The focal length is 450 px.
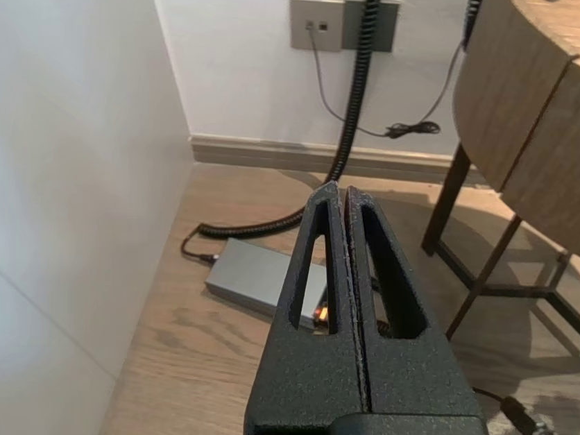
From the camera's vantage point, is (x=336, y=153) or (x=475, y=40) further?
(x=336, y=153)

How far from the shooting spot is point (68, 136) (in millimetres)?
551

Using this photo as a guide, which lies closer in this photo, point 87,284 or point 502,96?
point 502,96

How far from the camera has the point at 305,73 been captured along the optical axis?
0.800 m

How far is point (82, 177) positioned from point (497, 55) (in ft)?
1.645

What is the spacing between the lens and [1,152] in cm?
44.9

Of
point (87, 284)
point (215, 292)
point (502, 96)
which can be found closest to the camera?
point (502, 96)

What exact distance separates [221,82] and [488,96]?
0.560 meters

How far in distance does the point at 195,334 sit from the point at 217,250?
169 millimetres

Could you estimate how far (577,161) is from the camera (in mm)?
332

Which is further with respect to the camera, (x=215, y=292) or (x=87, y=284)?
(x=215, y=292)

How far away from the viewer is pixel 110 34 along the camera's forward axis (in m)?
0.618

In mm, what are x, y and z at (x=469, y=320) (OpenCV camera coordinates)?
(324, 186, 797)

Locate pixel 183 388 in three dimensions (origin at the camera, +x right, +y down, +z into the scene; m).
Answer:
(-0.169, 0.273, 0.721)

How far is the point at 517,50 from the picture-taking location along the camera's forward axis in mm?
347

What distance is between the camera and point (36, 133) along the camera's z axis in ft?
1.629

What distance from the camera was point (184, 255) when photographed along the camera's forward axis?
868mm

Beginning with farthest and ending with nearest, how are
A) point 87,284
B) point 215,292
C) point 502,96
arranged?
point 215,292, point 87,284, point 502,96

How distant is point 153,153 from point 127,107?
12.0 centimetres

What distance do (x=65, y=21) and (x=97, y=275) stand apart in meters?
0.335

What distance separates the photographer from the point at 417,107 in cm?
82.7

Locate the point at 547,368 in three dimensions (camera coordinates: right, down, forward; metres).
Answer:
(0.433, 0.254, 0.738)

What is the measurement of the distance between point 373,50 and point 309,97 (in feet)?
0.491
